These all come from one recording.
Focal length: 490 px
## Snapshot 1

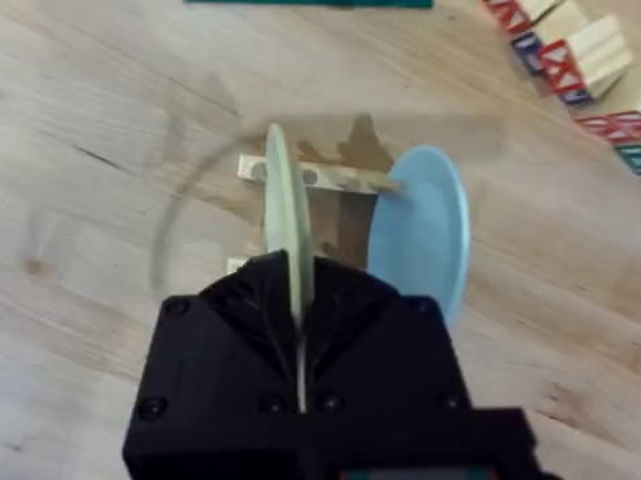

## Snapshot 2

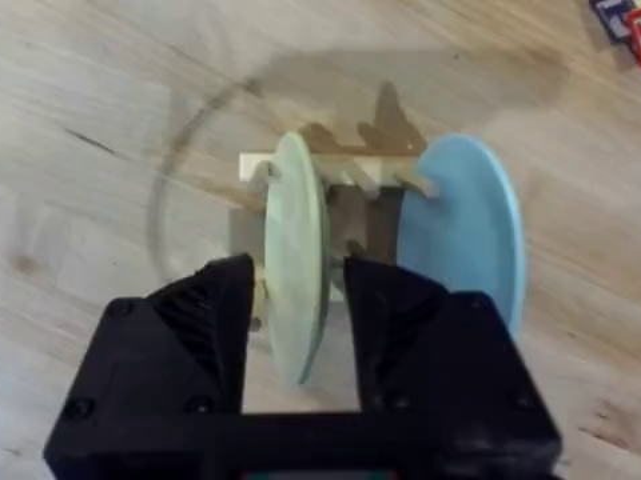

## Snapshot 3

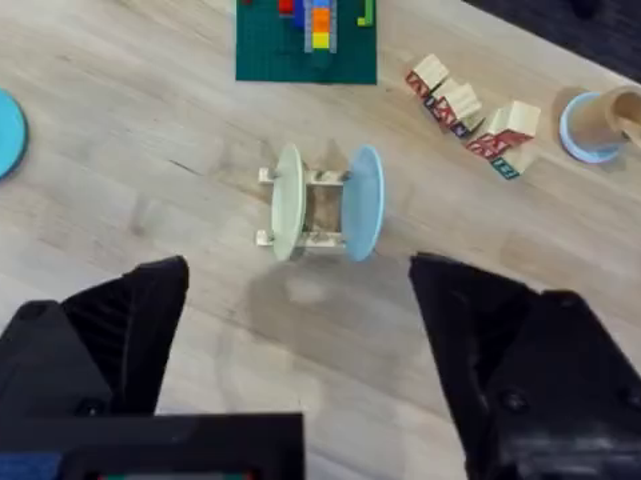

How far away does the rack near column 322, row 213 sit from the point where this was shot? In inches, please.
approximately 21.3 in
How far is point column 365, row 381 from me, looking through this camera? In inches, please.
approximately 21.0 in
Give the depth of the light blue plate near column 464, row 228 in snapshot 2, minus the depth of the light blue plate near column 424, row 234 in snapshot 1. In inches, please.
-1.3 in
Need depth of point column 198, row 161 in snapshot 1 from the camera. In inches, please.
approximately 12.4 in
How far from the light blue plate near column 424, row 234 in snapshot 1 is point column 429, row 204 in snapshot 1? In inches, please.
approximately 0.6 in
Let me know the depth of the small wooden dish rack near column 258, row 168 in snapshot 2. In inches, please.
approximately 10.2 in
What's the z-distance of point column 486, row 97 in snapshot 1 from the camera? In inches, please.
approximately 13.1 in
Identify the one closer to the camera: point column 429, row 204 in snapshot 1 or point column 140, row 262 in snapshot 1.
point column 429, row 204 in snapshot 1
